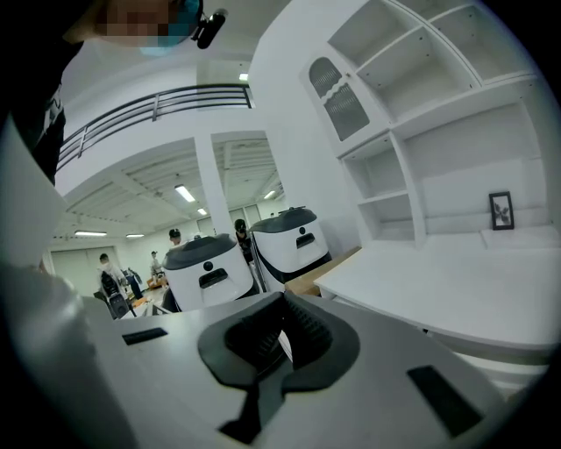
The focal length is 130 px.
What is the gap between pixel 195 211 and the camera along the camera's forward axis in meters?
4.544

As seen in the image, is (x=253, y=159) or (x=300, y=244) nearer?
(x=300, y=244)

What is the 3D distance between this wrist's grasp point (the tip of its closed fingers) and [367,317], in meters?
0.072

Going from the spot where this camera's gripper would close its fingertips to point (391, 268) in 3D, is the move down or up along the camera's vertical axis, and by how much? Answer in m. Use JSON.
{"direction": "down", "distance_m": 0.105}

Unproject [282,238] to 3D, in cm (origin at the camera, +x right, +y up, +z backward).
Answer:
(-0.4, -8.1, -92.5)

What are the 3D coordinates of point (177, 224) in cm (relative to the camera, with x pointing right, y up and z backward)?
(-394.2, 12.9, -419.0)

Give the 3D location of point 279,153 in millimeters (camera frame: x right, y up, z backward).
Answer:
(-53, 988, -1623)

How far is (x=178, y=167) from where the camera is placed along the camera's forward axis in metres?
2.137

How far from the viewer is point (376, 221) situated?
73.7cm

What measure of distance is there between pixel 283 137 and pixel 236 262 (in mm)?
1495

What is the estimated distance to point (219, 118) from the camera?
1499 millimetres

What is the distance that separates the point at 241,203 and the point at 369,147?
4.221m

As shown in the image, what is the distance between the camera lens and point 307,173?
129.9 centimetres

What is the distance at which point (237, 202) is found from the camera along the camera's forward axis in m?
4.266

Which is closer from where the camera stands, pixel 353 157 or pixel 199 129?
pixel 353 157

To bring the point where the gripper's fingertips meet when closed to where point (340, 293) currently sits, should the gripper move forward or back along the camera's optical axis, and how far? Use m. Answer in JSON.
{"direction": "forward", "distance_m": 0.306}

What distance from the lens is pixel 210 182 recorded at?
4.741 ft

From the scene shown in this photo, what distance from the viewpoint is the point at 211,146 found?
1455mm

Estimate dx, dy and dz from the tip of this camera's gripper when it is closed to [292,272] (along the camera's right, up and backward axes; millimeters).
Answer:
(72, -268, -816)

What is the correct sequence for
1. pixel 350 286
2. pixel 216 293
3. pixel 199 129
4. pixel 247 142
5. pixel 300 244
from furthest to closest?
pixel 247 142, pixel 199 129, pixel 300 244, pixel 216 293, pixel 350 286

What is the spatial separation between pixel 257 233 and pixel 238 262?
0.918ft

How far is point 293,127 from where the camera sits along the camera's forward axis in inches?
48.63

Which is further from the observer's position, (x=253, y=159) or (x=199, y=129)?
(x=253, y=159)

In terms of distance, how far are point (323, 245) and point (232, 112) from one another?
225.0cm

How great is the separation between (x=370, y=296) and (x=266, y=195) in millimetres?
4315

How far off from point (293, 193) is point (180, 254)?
53.08 inches

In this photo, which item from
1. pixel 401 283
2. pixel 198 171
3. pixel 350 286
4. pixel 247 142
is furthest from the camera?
pixel 198 171
